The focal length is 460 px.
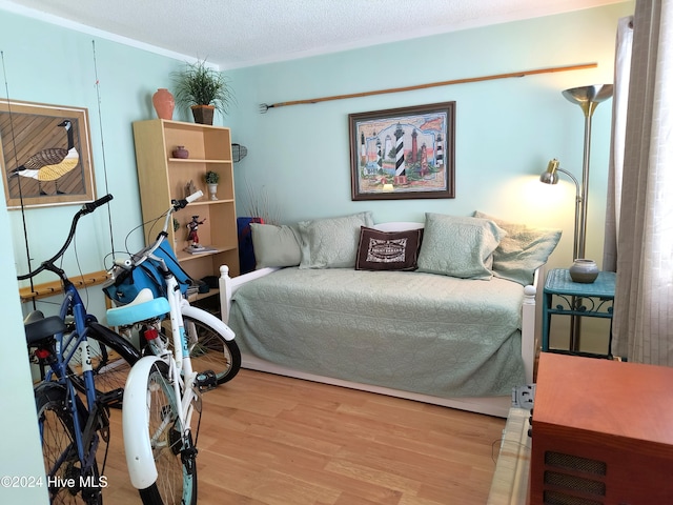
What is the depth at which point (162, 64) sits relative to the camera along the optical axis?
11.9 ft

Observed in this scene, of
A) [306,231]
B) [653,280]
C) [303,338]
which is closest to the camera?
[653,280]

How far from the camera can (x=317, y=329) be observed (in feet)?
9.29

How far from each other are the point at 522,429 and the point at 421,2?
245 cm

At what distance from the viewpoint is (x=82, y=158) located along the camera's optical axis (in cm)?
305

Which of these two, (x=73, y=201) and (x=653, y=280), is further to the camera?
(x=73, y=201)

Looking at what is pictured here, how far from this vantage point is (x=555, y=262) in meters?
3.15

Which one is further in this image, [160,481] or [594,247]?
[594,247]

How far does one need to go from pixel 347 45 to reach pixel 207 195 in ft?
5.50

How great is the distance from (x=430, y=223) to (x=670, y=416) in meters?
2.37

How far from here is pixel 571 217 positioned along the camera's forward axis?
3061 mm

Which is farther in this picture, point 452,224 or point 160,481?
point 452,224

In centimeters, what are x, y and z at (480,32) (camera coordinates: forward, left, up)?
(317, -99, 152)

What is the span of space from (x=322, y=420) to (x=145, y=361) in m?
1.15

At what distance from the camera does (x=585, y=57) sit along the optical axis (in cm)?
290

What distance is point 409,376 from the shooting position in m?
2.60

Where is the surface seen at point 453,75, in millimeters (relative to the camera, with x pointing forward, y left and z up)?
(3293, -842, 1272)

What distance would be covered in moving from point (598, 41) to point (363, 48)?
63.4 inches

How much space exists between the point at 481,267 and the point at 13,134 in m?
2.92

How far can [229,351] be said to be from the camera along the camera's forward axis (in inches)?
112

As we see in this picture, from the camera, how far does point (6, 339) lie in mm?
822

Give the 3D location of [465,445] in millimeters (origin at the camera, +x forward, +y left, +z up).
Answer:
(2195, -616, -923)

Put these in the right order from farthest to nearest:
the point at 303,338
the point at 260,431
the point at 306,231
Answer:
the point at 306,231 > the point at 303,338 > the point at 260,431
